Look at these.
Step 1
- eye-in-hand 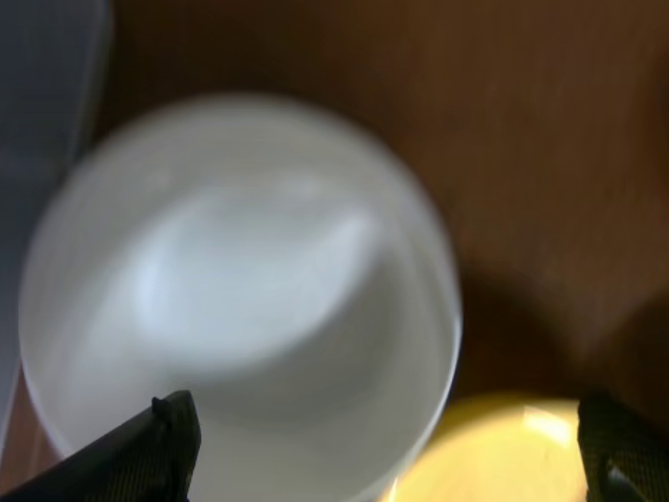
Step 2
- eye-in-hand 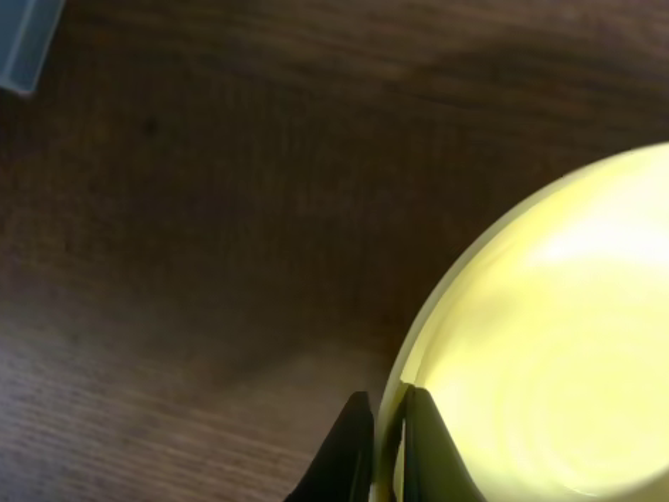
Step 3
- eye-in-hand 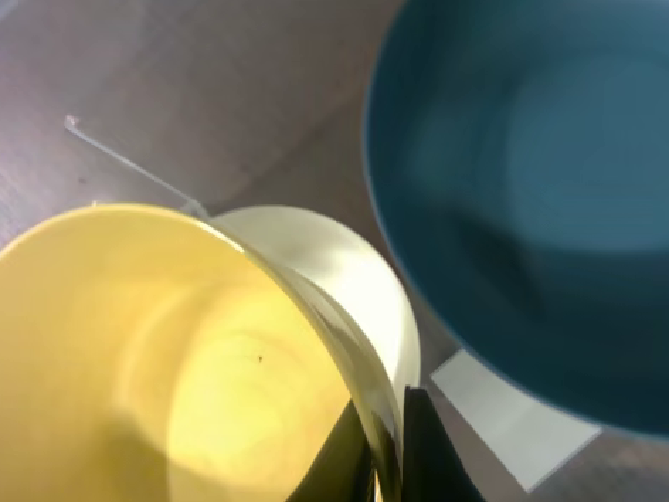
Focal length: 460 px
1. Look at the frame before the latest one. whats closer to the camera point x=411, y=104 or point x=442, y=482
Point x=442, y=482.
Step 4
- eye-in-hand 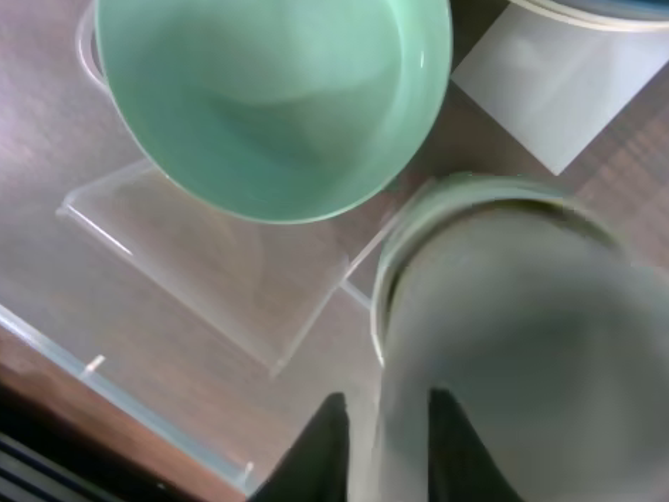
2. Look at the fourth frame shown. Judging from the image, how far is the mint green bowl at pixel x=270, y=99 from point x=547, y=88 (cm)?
12.8 cm.
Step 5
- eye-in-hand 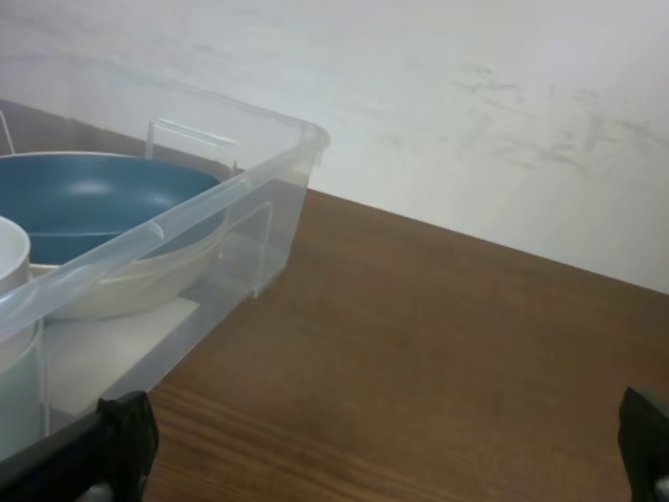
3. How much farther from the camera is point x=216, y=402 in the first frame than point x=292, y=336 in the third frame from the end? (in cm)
5.2 cm.
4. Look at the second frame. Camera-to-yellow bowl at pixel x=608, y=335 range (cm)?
10.7 cm.
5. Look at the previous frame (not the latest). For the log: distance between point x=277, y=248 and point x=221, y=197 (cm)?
7.9 cm.
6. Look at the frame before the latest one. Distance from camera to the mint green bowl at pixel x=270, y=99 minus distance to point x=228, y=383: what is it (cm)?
-8.3 cm.
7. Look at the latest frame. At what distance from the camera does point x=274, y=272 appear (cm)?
43.0 cm.
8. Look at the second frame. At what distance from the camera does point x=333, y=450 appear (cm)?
7.0 cm.
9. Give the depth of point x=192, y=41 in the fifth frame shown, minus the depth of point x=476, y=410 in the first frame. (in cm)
44.6 cm.
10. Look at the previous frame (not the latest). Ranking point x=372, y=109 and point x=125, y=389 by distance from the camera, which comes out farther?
Point x=125, y=389.
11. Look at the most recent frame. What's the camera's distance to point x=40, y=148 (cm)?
45.6 cm.
